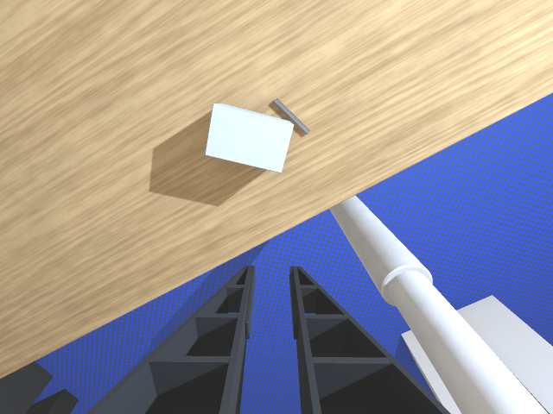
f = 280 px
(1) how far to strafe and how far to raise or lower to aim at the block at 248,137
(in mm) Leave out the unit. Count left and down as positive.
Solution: (+30, -27)
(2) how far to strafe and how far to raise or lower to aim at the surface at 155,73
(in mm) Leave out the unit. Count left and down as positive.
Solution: (+154, -98)
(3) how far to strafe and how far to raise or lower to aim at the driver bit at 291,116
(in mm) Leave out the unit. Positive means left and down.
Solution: (-24, -45)
